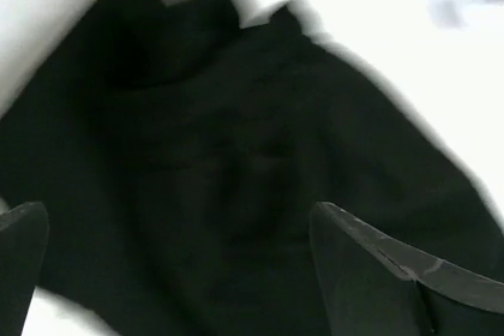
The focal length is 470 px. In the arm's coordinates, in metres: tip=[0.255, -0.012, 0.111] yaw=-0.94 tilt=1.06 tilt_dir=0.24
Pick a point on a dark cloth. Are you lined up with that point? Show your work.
Dark cloth: pixel (178, 136)
Spot straight below the gripper: (92, 203)
Gap right in the image ≈ 0.038 m
Gap up in the image ≈ 0.032 m
Image right, in the arm's axes = (cos(yaw), sin(yaw)) = (cos(-0.94), sin(-0.94)) = (0.590, -0.808)
Image up, in the arm's axes = (-sin(yaw), cos(yaw)) = (0.808, 0.590)
Move = gap right · image right + gap up · image up = 0.038 · (0.590, -0.808) + 0.032 · (0.808, 0.590) = (0.048, -0.012) m
Goal = tip + move = (0.255, -0.012) + (0.048, -0.012) = (0.303, -0.024) m
Distance to move = √(0.048² + (-0.012)²) = 0.049 m
Lined up (within 0.02 m)? 0.049 ≥ 0.02, so no
